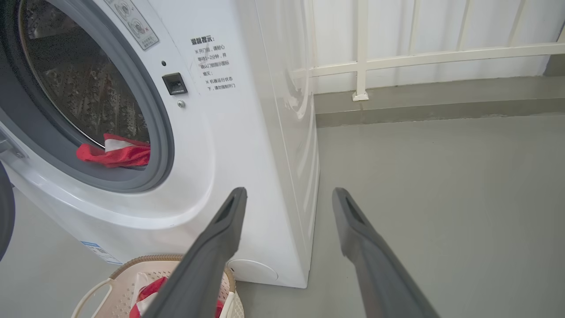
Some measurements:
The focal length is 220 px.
I'm checking: pixel x=308, y=135 further than 230 mm from the camera? yep
I'm checking: pixel x=320, y=136 further than 1900 mm from the camera? nope
I'm checking: pixel x=332, y=117 further than 600 mm from the camera? yep
I'm checking: the white railing near x=419, y=55 further than 2000 mm from the camera? nope
I'm checking: pixel x=216, y=100 further than 400 mm from the camera? nope
I'm checking: pixel x=493, y=234 further than 900 mm from the camera? nope
Does pixel x=205, y=157 or pixel x=62, y=308 sit farther from the camera? pixel x=62, y=308
